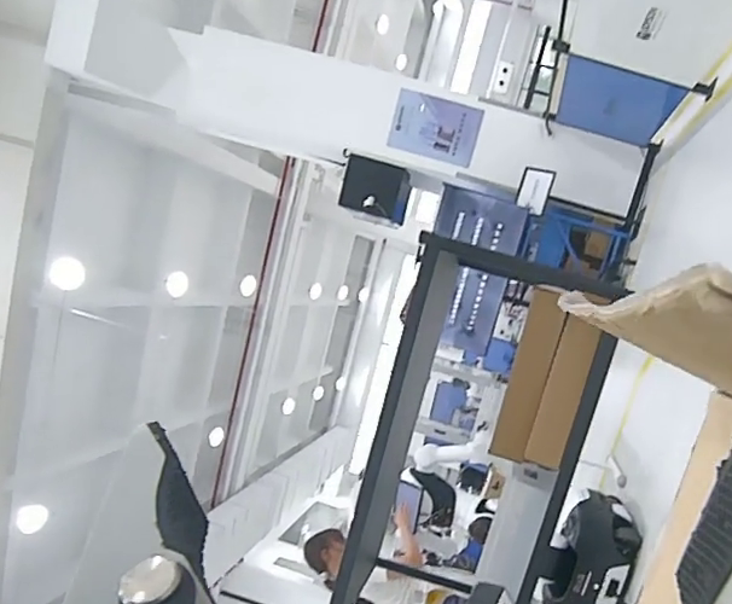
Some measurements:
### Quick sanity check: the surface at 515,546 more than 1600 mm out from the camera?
no

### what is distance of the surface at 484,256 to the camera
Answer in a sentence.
The distance from the camera to the surface at 484,256 is 905 mm.

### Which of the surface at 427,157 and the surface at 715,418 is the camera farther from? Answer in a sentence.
Of the two, the surface at 427,157 and the surface at 715,418, the farther is the surface at 427,157.

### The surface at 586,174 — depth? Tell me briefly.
The depth of the surface at 586,174 is 3988 mm.

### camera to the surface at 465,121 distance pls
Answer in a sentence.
The surface at 465,121 lies at roughly 4261 mm from the camera.

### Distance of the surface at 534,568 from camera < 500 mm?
no

